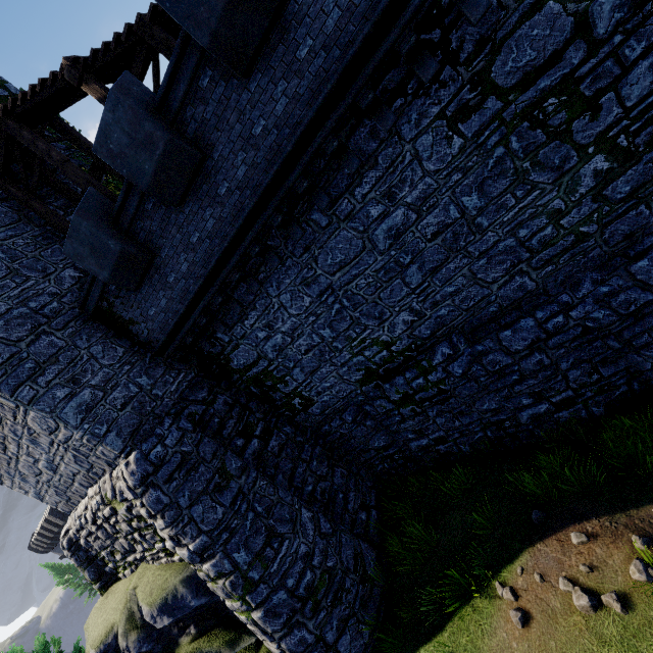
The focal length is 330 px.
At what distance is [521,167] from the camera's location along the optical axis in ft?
21.5

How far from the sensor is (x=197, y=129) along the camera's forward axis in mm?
6559

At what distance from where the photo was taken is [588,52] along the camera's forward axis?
5.46 m

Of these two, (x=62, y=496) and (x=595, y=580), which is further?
(x=62, y=496)

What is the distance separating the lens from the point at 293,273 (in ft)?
28.5

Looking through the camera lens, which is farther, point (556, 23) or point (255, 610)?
point (255, 610)

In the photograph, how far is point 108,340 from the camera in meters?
10.0

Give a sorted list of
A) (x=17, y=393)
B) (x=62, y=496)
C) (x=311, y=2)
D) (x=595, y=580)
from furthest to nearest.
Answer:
(x=62, y=496), (x=17, y=393), (x=595, y=580), (x=311, y=2)

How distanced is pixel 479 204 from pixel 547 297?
2.97 m

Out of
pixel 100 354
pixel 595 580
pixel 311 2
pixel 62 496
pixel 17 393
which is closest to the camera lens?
pixel 311 2

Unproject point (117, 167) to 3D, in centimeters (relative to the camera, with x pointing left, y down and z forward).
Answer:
(430, -327, 673)

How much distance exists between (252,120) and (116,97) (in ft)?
8.01

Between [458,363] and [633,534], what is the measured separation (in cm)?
446

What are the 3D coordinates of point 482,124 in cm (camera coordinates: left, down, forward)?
(-297, -385, 624)

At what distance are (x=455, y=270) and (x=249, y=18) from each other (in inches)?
247

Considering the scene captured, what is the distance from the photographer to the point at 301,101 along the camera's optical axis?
603 cm

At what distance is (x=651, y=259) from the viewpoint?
6.74m

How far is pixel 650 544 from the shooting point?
216 inches

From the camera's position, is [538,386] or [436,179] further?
[538,386]

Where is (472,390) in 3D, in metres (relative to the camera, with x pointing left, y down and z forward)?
(-4.05, 1.77, 9.04)

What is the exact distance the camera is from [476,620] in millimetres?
6719

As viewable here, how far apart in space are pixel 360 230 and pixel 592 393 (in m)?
7.16

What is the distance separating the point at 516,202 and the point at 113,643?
18.0 m
